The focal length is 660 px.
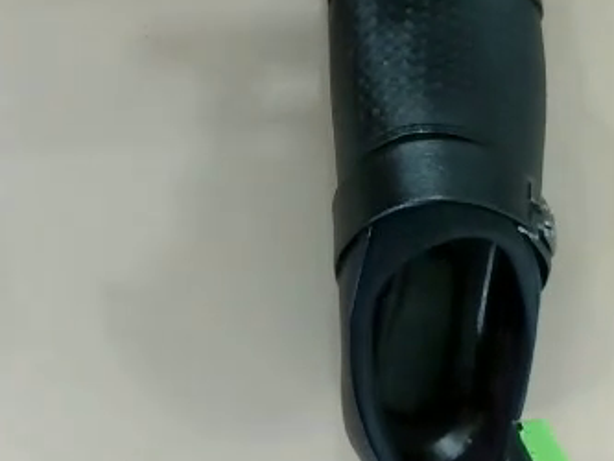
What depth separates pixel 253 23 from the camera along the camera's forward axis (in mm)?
270

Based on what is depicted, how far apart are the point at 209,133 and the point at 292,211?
50mm

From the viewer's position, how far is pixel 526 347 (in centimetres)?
22.5

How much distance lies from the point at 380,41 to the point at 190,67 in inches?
3.51

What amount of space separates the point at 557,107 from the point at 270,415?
20.0 centimetres

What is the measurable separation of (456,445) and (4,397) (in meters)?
0.228

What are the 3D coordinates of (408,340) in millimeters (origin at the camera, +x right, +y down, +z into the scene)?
(41, 44, 264)

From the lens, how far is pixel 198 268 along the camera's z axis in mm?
299

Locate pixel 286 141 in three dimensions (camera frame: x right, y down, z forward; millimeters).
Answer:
(-9, -38, 284)

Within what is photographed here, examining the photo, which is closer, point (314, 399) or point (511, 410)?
point (511, 410)

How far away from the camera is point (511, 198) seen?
20.7 centimetres

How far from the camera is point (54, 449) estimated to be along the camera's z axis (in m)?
0.326

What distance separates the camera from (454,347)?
0.874ft

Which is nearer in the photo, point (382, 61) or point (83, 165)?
point (382, 61)

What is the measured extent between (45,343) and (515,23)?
25.8 cm

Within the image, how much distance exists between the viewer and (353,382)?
228 mm

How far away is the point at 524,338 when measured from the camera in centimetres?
22.5

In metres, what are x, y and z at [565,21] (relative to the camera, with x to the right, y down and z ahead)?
(0.113, -0.093, 0.269)

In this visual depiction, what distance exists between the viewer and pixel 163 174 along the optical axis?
0.287 meters

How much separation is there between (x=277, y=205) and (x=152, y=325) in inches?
3.28

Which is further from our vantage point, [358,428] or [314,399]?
[314,399]
